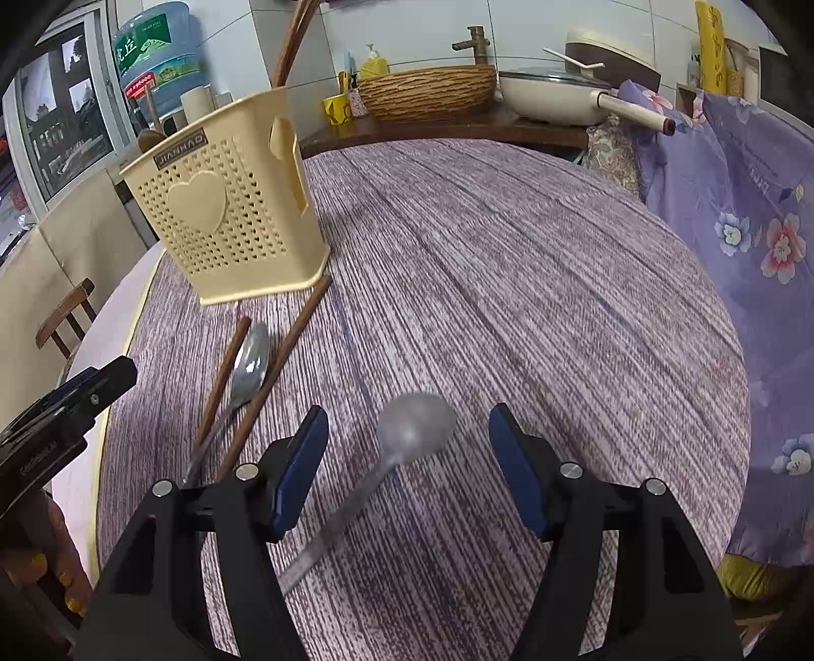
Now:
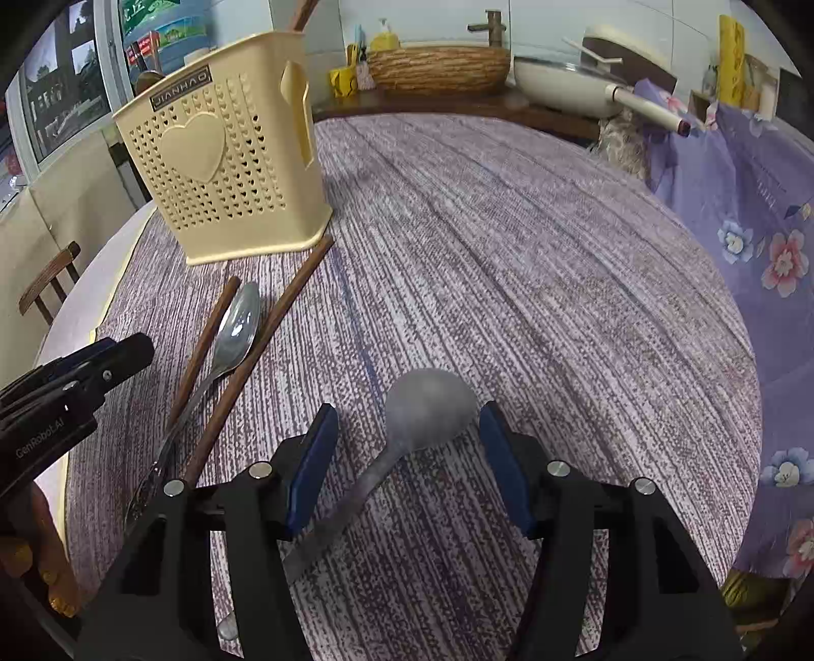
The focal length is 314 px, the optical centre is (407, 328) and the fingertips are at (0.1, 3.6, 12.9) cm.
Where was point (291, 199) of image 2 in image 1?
[290, 245]
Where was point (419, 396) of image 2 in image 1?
[408, 416]
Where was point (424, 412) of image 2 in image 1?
[412, 430]
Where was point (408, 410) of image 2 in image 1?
[398, 428]
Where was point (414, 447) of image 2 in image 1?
[404, 459]
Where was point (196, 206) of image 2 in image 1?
[206, 253]
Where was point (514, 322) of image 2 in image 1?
[493, 345]
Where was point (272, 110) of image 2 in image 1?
[265, 167]
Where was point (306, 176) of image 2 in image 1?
[302, 222]
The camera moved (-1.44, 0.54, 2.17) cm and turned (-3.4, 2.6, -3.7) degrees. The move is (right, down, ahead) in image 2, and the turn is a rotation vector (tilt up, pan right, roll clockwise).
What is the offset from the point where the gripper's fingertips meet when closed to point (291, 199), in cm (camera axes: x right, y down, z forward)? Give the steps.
Match in image 1: (290, 245)
Lens distortion: too large to triangulate
Depth ≈ 18.1 cm
Right of the camera ≈ -7.5 cm
Down from the camera ≈ -8.4 cm
From the fingertips = (right, down, depth) - fingertips = (-7.5, -8.4, 18.1) - (0.1, 3.6, 12.9) = (-7.6, -12.0, 5.2) cm
Between the fingers? no
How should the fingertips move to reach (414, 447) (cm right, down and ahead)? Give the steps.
Match in image 1: (404, 459)
Lens distortion: small
Corrected for the turn = (404, 459) rotated by (3.4, -2.6, 3.7) degrees = (382, 437)
Parallax in x = 382 - 414 = -32 px
Pixels from centre = 382 - 407 = -25 px
Depth = (focal length * move right - pixels from centre * move ahead) / parallax = (314 * (-1.44) - (-25) * 2.17) / (-32) = (-452.16 - (-54.25)) / (-32) = -397.91 / (-32) = 12.4 cm
Right of the camera ≈ 0.3 cm
Down from the camera ≈ 4.9 cm
From the fingertips = (right, down, depth) - fingertips = (0.3, 4.9, 12.4) - (0.1, 3.6, 12.9) = (0.2, 1.3, -0.5) cm
Between the fingers? maybe
